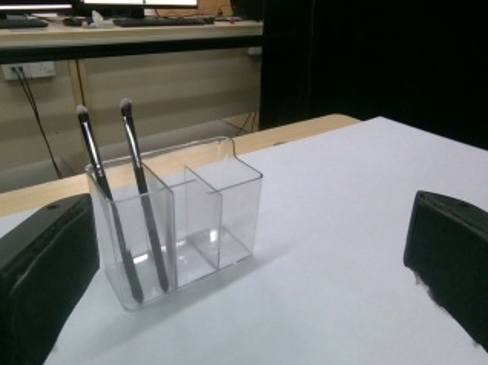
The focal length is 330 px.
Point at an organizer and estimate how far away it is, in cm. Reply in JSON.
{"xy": [200, 200], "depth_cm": 24.3}
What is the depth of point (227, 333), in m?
0.243
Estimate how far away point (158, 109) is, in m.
1.670
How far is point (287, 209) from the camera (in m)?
0.386
